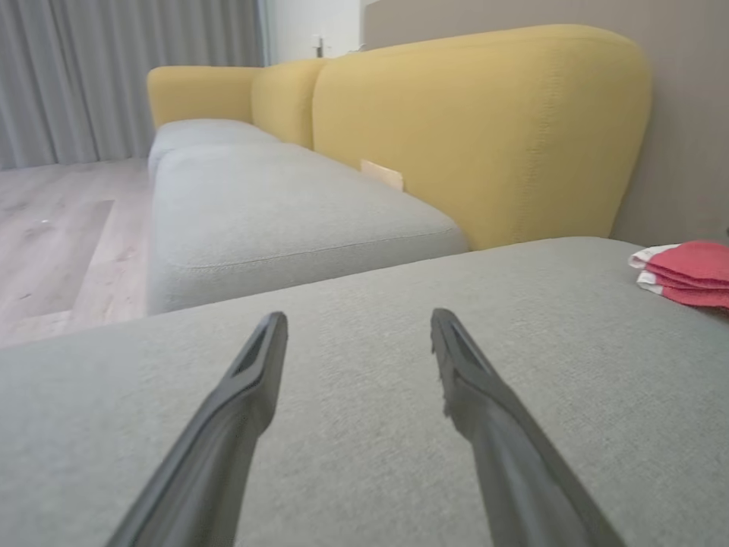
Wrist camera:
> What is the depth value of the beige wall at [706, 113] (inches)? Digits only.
25.7
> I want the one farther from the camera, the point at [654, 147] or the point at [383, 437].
point at [654, 147]
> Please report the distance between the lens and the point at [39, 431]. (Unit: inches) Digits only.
8.0
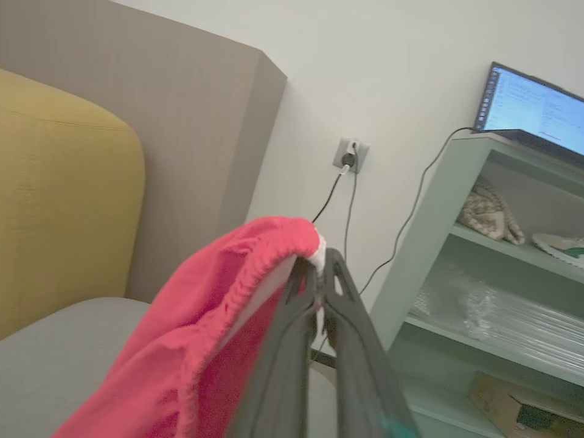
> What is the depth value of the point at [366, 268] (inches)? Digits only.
39.4
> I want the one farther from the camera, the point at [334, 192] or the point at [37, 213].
point at [334, 192]
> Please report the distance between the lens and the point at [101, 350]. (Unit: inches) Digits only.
18.1
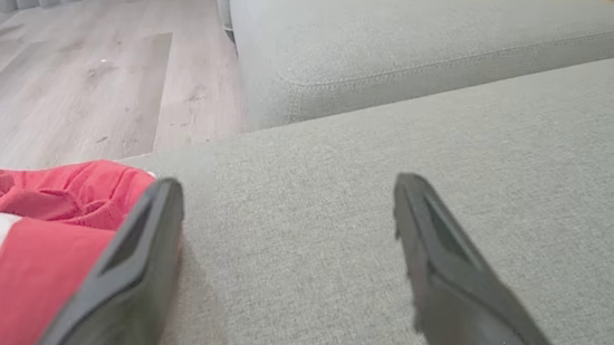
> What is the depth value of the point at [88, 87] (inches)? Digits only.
74.5
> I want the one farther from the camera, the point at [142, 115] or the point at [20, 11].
point at [20, 11]
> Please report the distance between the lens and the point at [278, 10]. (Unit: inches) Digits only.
39.0
